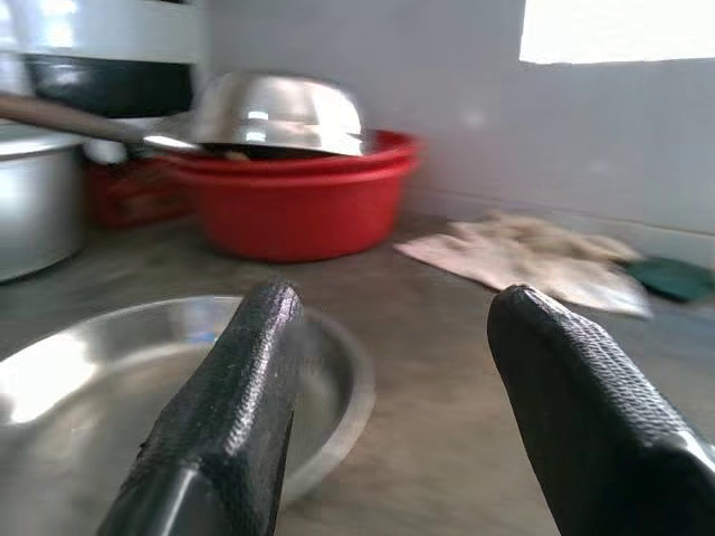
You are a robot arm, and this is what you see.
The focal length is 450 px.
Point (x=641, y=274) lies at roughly 16.3 in from the camera.
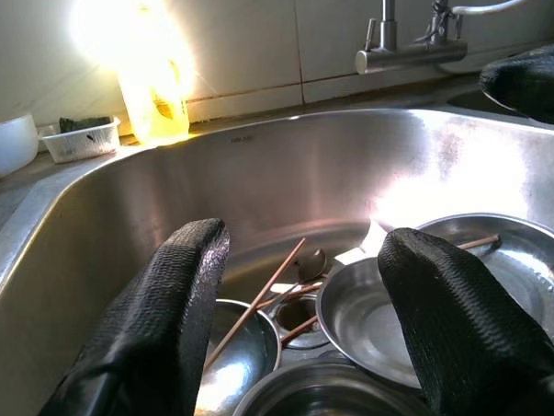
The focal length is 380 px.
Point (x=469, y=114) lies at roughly 17.0 in from the camera.
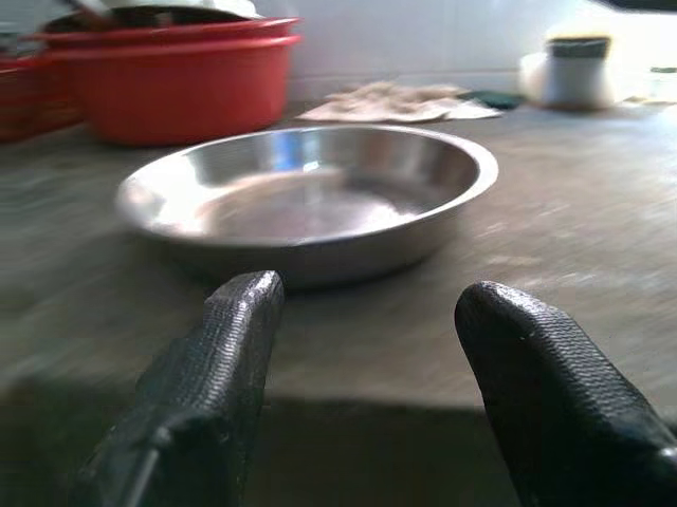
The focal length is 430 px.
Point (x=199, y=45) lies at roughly 14.6 in from the camera.
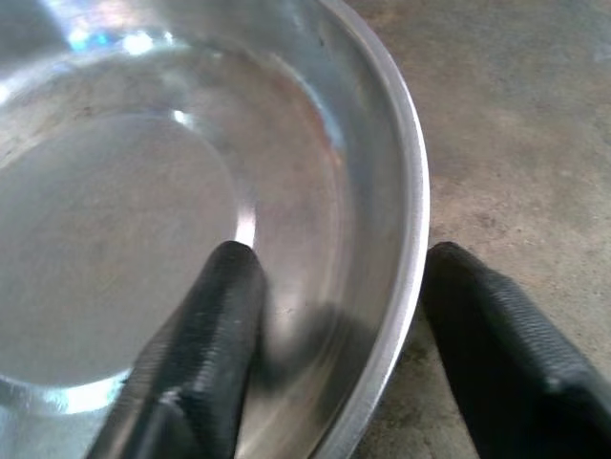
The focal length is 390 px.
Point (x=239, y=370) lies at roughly 2.6 in from the camera.
